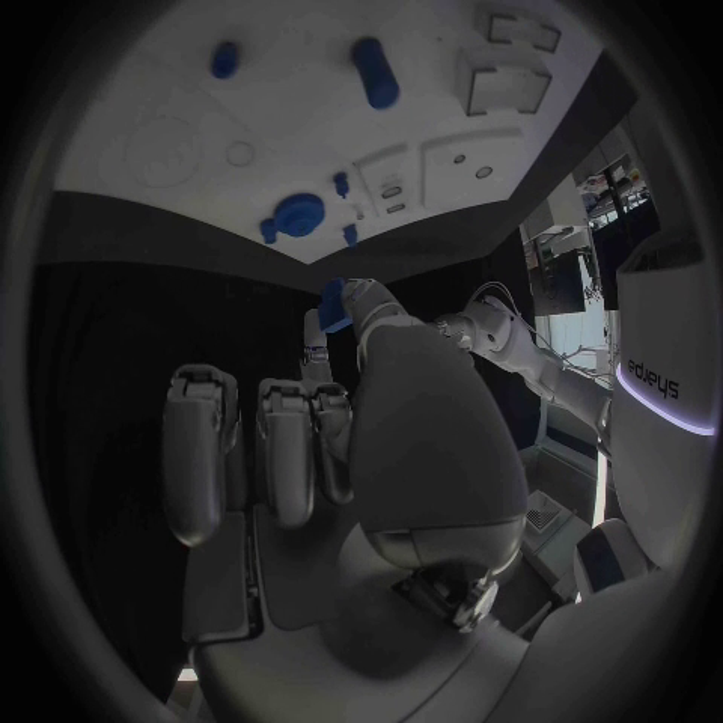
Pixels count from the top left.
Q: distance camera the spot at 481,179
Say it as you would aloud.
A: one hundred ninety-two millimetres
Q: Depth reading at the spot at 283,238? Say it as you would aloud.
A: two hundred fifty-eight millimetres
Q: Camera distance of the spot at 199,240? Say it as you would aloud.
A: one hundred eighty-seven millimetres
Q: How far away does the spot at 288,184 sit from the point where this was shot? Say it as you would aloud.
A: one hundred sixty-four millimetres
Q: The spot at 326,160 — depth? Say it as you would aloud.
A: one hundred fifty millimetres
